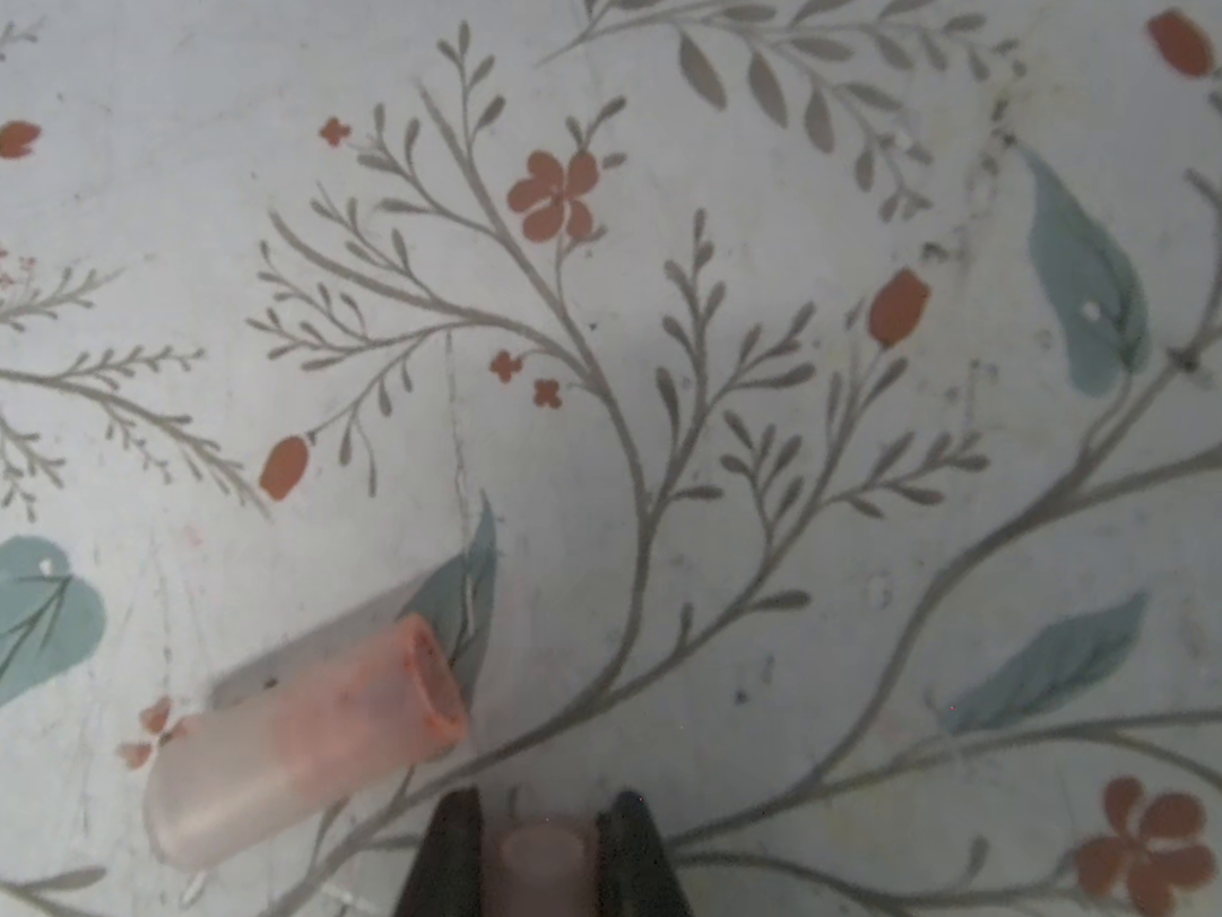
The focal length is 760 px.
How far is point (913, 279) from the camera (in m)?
0.100
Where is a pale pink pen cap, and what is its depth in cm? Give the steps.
Location: (258, 762)
Endpoints: (144, 818), (452, 672)
Apparent size = √((452 - 144)² + (818 - 672)²) = 341 px
True size ≈ 4.4 cm
Depth = focal length × true size / apparent size = 760 × 4.4 / 341 = 9.8 cm
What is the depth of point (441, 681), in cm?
9.5
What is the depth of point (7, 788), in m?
0.102
